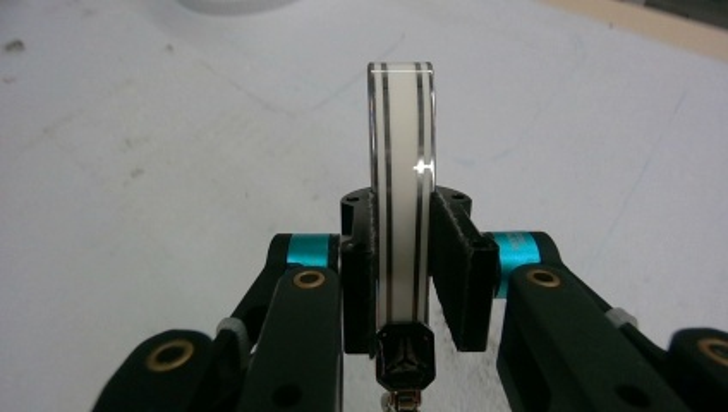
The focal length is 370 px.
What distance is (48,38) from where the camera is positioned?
35.4cm

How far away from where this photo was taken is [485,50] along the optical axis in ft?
0.985

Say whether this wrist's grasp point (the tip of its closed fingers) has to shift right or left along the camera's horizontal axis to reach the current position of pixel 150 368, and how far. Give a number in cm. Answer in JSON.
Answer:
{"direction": "left", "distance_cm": 3.8}

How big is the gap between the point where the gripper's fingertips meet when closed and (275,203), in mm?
135

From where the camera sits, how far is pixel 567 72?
28.0 cm

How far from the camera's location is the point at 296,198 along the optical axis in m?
0.232

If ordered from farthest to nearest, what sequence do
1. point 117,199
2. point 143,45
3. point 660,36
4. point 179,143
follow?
1. point 143,45
2. point 660,36
3. point 179,143
4. point 117,199

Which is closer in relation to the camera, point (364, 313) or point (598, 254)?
point (364, 313)

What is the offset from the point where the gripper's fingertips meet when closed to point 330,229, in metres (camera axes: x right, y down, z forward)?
(-0.028, 0.007, 0.106)

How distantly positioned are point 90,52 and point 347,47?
237 mm

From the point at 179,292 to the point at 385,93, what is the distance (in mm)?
169

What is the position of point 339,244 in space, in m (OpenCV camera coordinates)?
(-0.005, 0.009, 0.082)

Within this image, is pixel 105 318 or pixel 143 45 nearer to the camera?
pixel 105 318

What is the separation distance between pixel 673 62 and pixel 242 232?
1.097ft

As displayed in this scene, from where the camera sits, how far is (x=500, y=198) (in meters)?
0.223

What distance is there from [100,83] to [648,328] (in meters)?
0.414

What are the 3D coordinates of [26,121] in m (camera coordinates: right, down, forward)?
(-0.263, -0.066, 0.289)

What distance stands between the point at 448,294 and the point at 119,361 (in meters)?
0.183

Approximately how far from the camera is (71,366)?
0.606 ft

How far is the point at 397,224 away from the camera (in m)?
0.095

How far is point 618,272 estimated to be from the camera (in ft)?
0.634

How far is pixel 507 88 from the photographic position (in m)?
0.274

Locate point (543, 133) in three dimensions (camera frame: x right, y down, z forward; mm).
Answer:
(120, -48, 249)

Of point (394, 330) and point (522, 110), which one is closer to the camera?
point (394, 330)

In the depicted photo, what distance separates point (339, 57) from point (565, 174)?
0.638ft

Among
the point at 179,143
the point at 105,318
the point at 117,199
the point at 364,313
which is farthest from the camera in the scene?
the point at 179,143

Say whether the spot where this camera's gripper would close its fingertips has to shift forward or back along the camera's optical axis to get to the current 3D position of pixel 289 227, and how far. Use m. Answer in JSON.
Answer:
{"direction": "forward", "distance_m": 0.109}
